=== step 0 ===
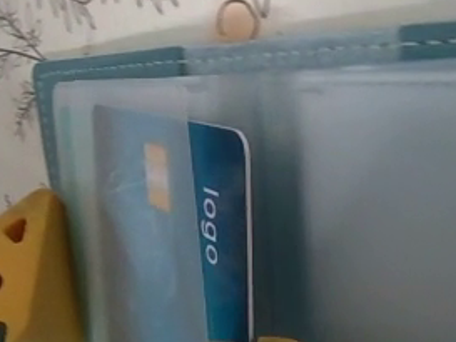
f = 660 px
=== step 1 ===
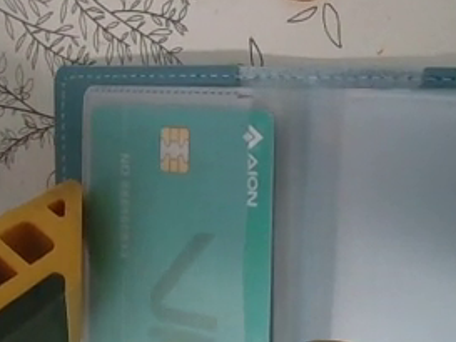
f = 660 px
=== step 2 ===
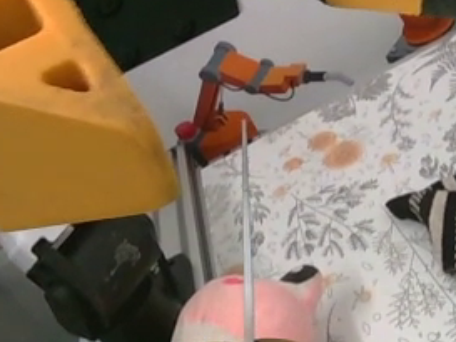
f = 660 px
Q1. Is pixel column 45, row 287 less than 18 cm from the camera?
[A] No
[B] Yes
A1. [A] No

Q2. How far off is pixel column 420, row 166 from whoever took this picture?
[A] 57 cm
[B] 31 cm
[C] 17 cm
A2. [A] 57 cm

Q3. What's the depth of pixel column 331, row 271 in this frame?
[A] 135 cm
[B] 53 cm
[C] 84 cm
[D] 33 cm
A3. [B] 53 cm

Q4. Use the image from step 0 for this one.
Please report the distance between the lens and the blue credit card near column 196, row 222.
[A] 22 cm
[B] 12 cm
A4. [B] 12 cm

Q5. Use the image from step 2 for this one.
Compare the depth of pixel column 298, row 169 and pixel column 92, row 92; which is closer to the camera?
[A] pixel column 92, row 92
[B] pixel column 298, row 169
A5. [A] pixel column 92, row 92

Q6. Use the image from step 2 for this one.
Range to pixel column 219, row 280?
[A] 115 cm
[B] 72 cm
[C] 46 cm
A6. [C] 46 cm

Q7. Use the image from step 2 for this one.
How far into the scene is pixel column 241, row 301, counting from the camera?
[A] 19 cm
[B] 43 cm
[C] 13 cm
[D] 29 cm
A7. [B] 43 cm

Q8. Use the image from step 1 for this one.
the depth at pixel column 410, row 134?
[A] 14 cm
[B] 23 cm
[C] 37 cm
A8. [A] 14 cm

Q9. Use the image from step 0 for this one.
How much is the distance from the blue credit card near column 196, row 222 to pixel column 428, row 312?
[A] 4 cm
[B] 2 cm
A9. [A] 4 cm

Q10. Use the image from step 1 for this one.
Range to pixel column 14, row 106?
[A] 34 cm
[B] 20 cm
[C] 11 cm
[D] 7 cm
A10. [B] 20 cm

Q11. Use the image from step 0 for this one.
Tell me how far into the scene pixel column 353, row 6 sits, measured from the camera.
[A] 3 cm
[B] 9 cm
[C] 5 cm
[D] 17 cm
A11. [B] 9 cm

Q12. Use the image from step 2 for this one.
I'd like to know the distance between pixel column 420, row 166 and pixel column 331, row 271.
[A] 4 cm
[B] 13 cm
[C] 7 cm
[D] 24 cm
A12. [B] 13 cm

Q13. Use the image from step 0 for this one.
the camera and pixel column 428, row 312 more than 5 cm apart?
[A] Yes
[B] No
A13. [A] Yes

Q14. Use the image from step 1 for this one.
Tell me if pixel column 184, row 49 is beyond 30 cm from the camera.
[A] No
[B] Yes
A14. [A] No

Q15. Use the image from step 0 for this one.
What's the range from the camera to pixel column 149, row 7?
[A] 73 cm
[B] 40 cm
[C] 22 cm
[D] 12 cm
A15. [D] 12 cm

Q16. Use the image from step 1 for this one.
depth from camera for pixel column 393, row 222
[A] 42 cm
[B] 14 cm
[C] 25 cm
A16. [B] 14 cm

